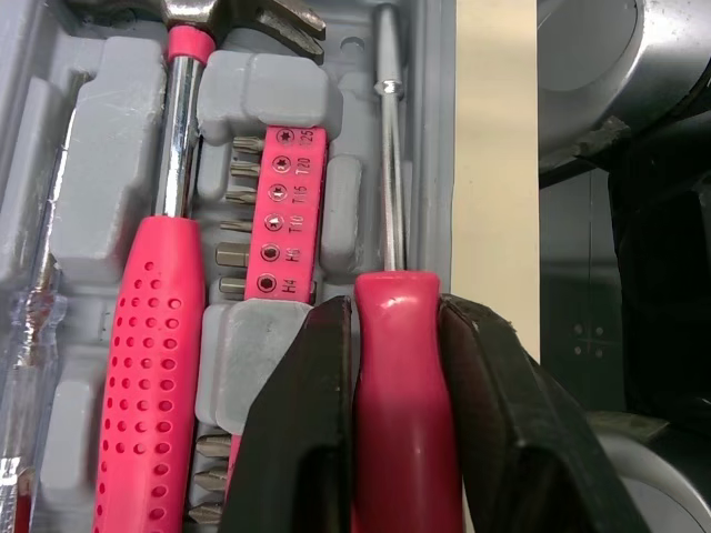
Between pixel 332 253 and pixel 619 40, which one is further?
pixel 619 40

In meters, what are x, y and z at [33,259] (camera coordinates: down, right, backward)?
(-0.002, -0.082, -0.108)

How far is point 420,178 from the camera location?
0.389 feet

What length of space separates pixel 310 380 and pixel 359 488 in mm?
24

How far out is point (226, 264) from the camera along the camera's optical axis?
0.113m

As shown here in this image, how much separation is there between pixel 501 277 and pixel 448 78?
2.31 inches

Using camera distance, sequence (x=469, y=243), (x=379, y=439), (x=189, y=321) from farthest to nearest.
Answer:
(x=469, y=243) > (x=189, y=321) > (x=379, y=439)

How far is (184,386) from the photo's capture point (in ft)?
0.342

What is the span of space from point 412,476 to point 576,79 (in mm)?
230

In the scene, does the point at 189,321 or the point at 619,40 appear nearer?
the point at 189,321

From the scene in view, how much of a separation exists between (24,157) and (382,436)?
0.111 metres

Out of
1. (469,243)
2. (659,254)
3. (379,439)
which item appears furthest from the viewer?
(659,254)

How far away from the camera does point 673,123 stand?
20.7 centimetres

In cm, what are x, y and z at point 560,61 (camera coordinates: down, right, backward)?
(-11.1, 10.7, -23.3)

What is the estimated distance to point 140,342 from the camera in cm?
10.2

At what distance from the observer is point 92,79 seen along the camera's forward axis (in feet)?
0.402

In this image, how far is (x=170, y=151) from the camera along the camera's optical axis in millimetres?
116

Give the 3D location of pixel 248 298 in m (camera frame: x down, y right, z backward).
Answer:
(0.007, -0.028, -0.109)

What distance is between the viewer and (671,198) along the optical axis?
186 millimetres

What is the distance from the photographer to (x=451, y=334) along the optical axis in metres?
0.085

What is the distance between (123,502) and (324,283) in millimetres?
68

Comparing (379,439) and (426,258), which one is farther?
(426,258)
